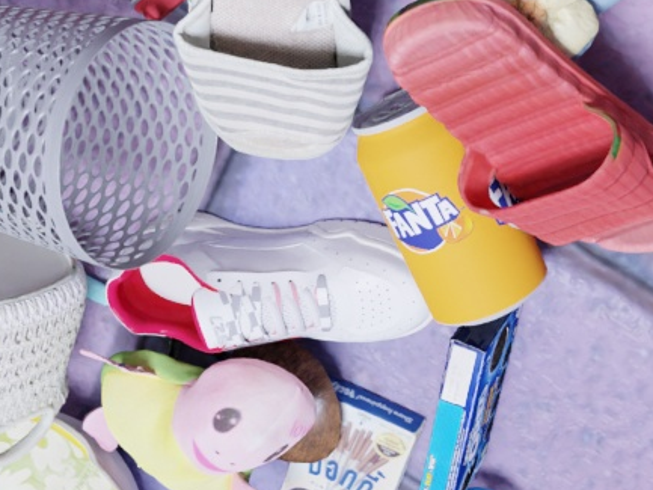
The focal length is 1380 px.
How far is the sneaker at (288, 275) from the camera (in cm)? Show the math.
Edges: (105, 291), (409, 270)
Actual size parallel to the image plane ≈ 20.8 cm
Size in pixels = √((409 - 105)² + (291 - 270)²) = 305 px
Distance from the camera = focal length × actual size / size in pixels = 1380 × 20.8 / 305 = 94.1 cm
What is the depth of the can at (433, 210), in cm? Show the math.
Edges: (389, 93), (501, 317)
Actual size parallel to the image plane ≈ 15.5 cm
Size in pixels = √((501 - 389)² + (317 - 93)²) = 250 px
Distance from the camera = focal length × actual size / size in pixels = 1380 × 15.5 / 250 = 85.6 cm
